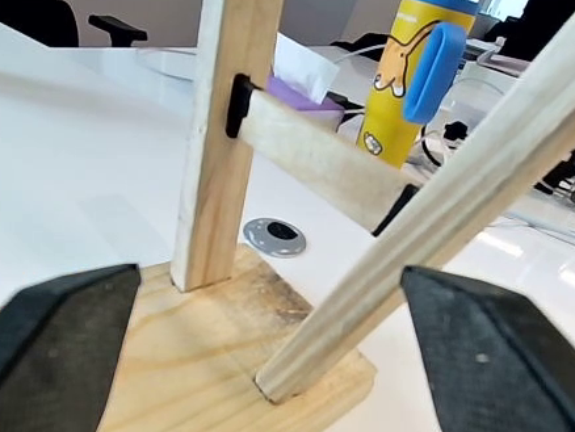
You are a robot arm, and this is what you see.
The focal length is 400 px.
The range from the camera to the point at (352, 388) is 20.7cm.
In the real scene, the point at (352, 388) and the point at (537, 233) are separated by 42.3cm, point to point.
The real-world distance between the point at (361, 390) and the point at (177, 419) is approximately 10.2cm.
